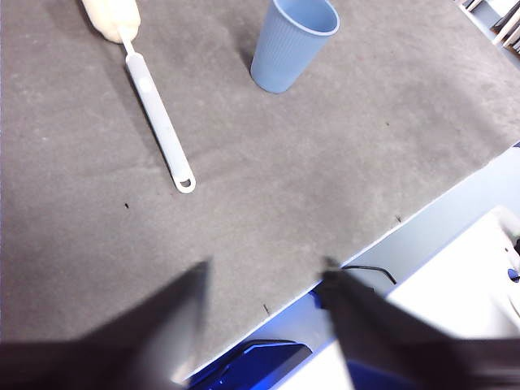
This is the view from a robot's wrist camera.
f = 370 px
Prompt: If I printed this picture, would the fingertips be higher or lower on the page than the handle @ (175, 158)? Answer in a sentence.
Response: In the picture, the fingertips appear lower than the handle @ (175, 158).

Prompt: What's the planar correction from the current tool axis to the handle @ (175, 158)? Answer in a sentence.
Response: Move 3.5 inches to the left and 0.9 inches down.

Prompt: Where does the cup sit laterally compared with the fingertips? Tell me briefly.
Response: Probably 1.3 inches to the right.

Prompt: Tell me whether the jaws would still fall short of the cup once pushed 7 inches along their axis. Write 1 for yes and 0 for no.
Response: 1

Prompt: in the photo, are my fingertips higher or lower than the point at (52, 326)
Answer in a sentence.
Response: The fingertips are higher in the photo.

